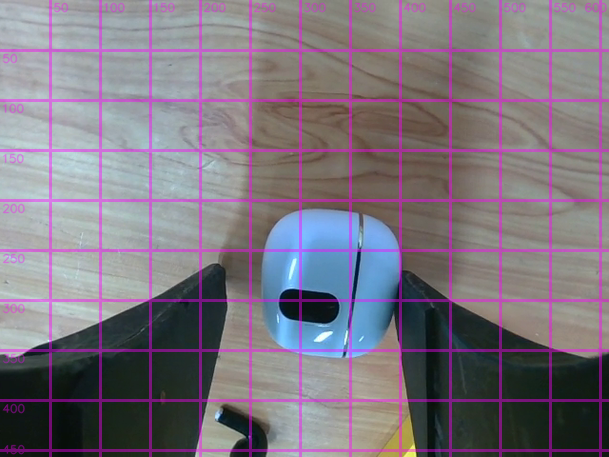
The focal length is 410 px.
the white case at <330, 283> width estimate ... 1.8 in
